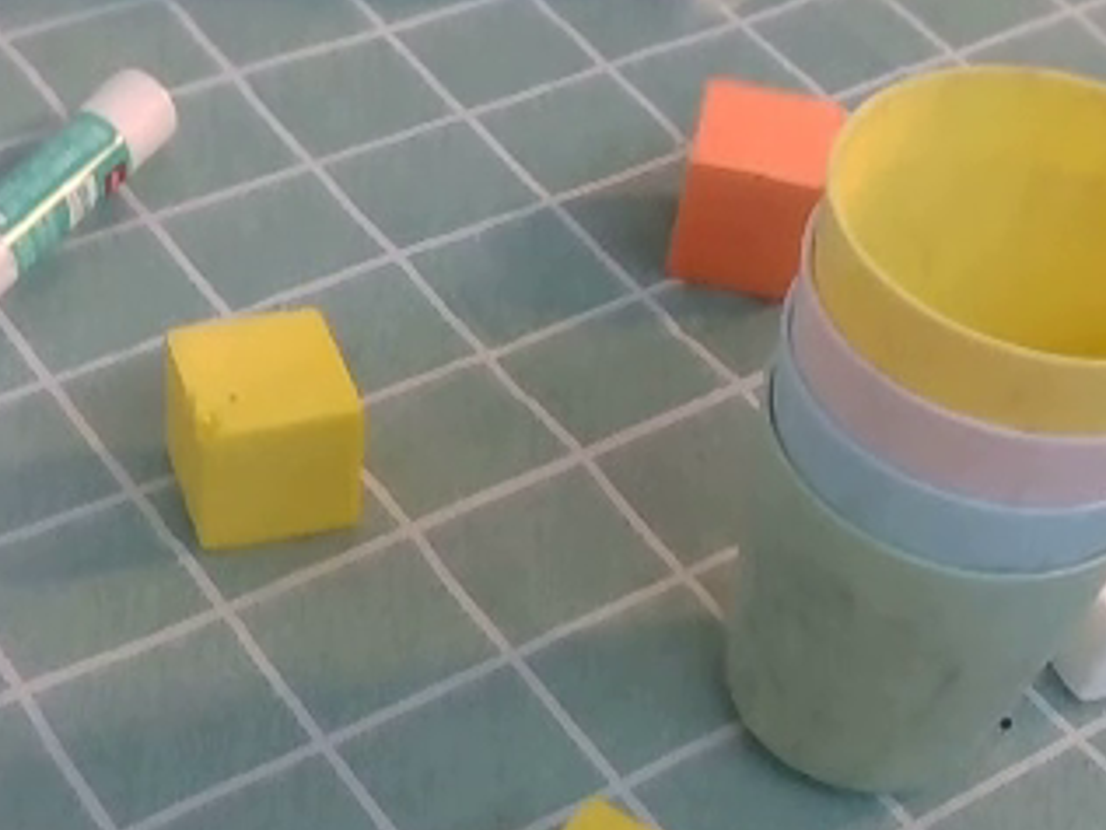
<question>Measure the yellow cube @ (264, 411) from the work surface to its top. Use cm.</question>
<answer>3.7</answer>
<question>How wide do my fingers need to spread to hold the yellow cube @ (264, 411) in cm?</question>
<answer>4.2</answer>
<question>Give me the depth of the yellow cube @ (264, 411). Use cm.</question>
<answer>44.1</answer>
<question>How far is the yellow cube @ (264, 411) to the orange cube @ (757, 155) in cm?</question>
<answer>15.1</answer>
